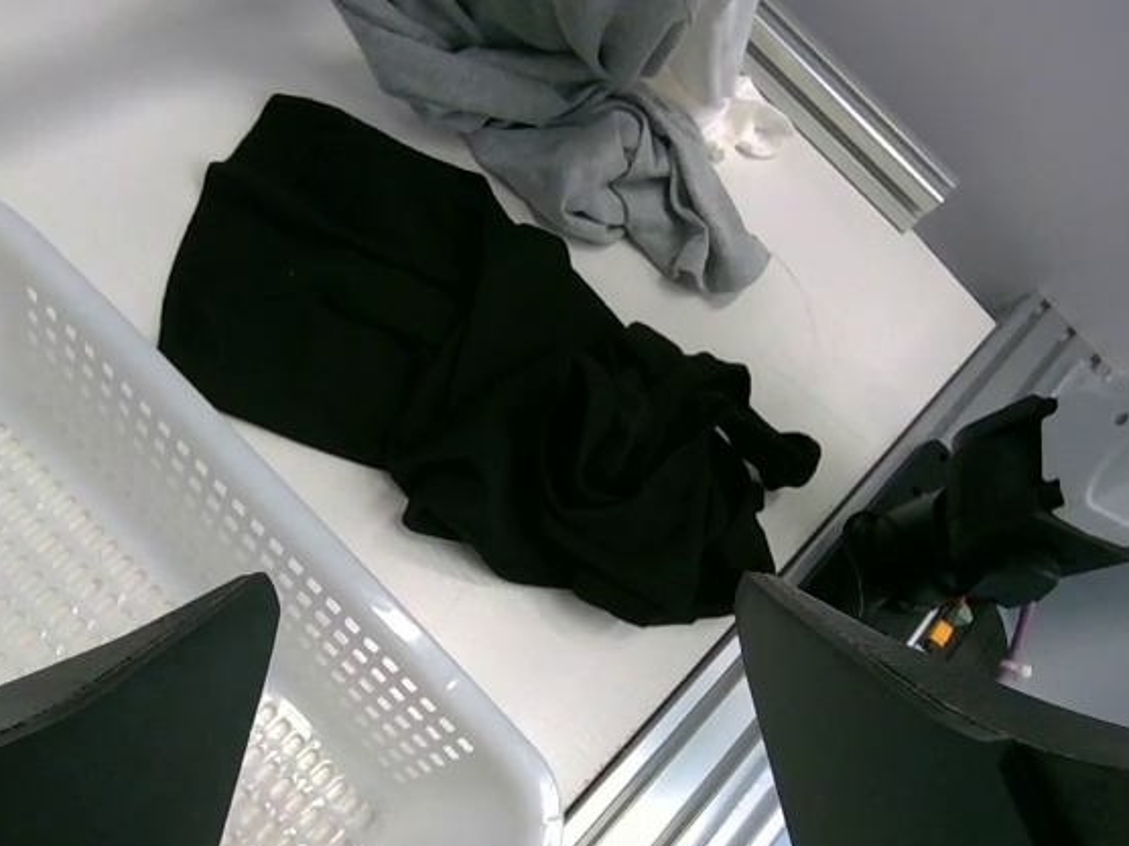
Seen from the wrist camera, is moving the grey cloth seen at (537, 80) toward the black garment seen at (360, 305) a move to the right or to the left? left
is the white plastic basket seen at (53, 487) down or up from the grey cloth seen at (537, 80) in the frame down
The grey cloth seen at (537, 80) doesn't move. Which way, right or left, does the white plastic basket seen at (53, 487) need to travel in the image to reach it? right
Toward the white plastic basket seen at (53, 487) in the image: is the black garment seen at (360, 305) moved up or down? down
